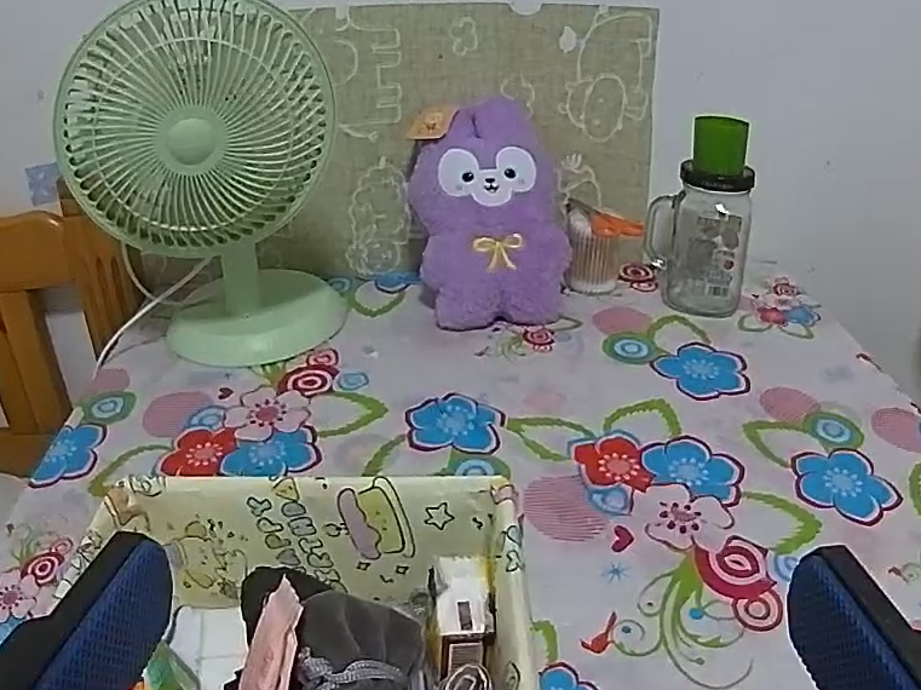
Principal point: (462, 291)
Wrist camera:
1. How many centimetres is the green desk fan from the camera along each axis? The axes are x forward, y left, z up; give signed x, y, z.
(49.3, 20.1, 16.3)
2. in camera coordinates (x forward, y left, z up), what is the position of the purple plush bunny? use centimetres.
(67.9, -0.8, 13.2)
